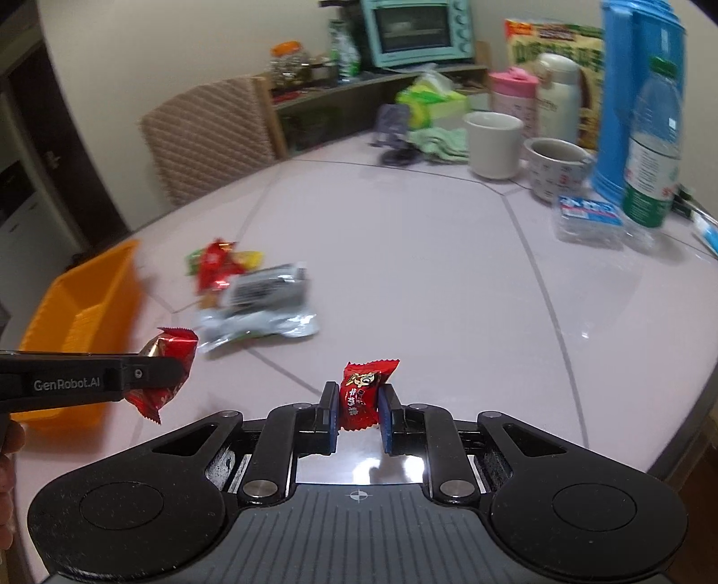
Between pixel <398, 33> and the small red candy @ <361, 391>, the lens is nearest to the small red candy @ <361, 391>.
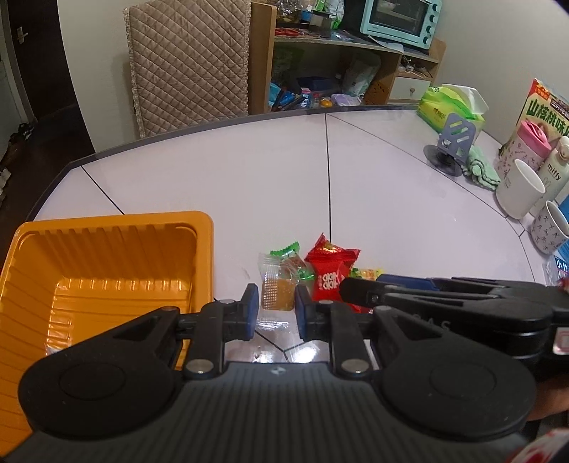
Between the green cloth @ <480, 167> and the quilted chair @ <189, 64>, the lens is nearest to the green cloth.
